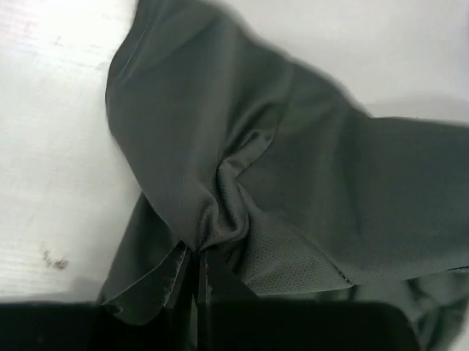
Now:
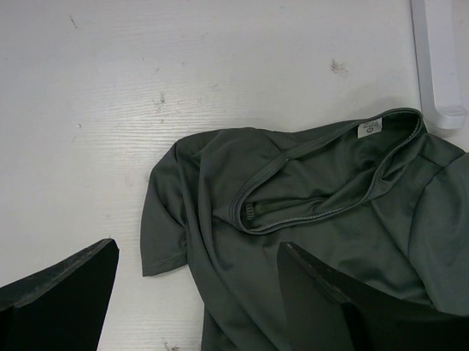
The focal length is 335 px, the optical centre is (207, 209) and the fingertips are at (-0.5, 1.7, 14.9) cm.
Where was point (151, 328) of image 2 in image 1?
[27, 222]
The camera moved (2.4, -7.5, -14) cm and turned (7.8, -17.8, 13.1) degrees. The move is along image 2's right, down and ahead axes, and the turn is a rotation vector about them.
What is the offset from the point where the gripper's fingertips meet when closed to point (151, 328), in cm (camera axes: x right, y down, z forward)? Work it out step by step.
Match in image 1: (27, 222)
Lens distortion: small
Corrected for the turn = (27, 222) rotated by (-7.8, 17.8, -13.1) degrees = (154, 291)
Disparity in y = 291 - 328 = -37 px
Pixels from centre = 291 - 209 = 82 px
Depth = (focal length × move down - pixels from centre × move ahead) / disparity = (335 × (-7.5) - 82 × (-14)) / (-37) = (-2512.5 - (-1148)) / (-37) = -1364.5 / (-37) = 36.9 cm
Right of the camera = (x - centre x) × depth / focal length = (151 - 207) × 36.9 / 335 = -6.2 cm
Down from the camera = (y - centre y) × depth / focal length = (328 - 209) × 36.9 / 335 = 13.1 cm
Offset = (right, down, depth) - fingertips = (-6.2, 13.1, 36.9) - (-0.5, 1.7, 14.9) = (-5.7, 11.4, 22.0) cm
Would closing now pinch that exact spot? no
